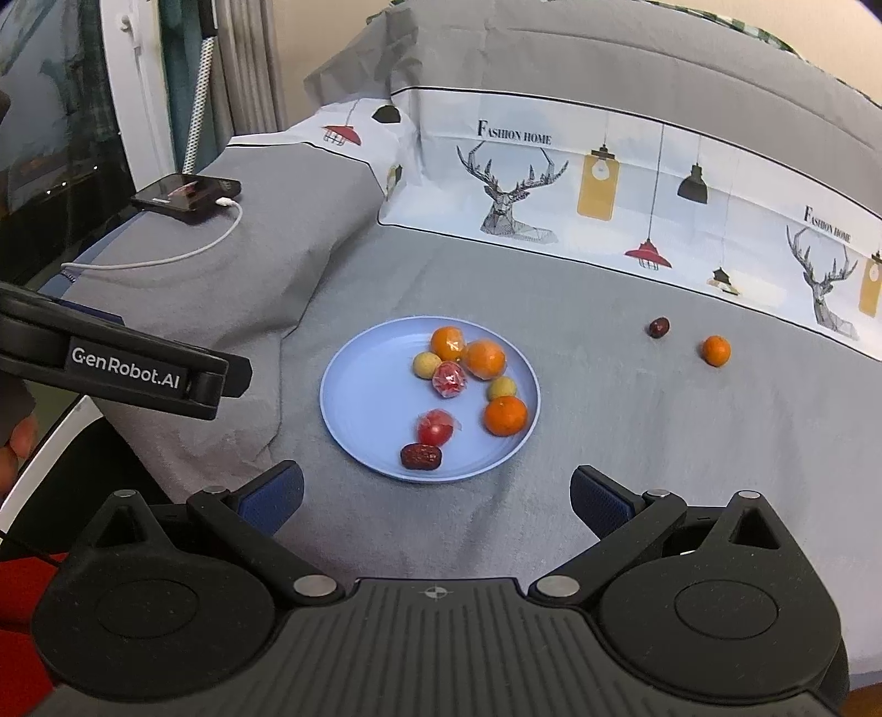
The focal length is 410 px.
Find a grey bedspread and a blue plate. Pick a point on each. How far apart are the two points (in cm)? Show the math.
Grey bedspread: pixel (634, 442), depth: about 35.5 cm
Blue plate: pixel (359, 397), depth: about 38.6 cm
Difference across the image: about 26.4 cm
Depth difference = 38.6 - 35.5 = 3.1 cm
Distance = sqrt(difference across the image^2 + depth difference^2) = sqrt(26.4^2 + 3.1^2) = 26.6 cm
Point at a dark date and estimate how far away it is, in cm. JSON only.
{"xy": [657, 327], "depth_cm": 45.2}
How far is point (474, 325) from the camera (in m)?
0.43
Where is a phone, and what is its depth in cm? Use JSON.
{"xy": [185, 196], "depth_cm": 36.2}
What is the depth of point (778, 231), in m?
0.51
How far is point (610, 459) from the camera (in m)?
0.34
